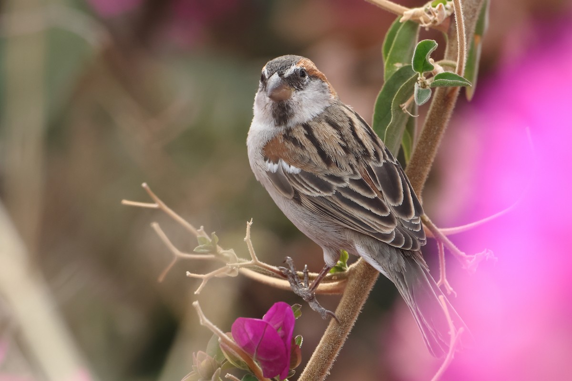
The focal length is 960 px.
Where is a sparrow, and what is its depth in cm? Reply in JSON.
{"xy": [342, 185], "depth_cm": 38.4}
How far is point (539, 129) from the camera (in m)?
0.425
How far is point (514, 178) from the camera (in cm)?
43.3
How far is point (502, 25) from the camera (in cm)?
49.9
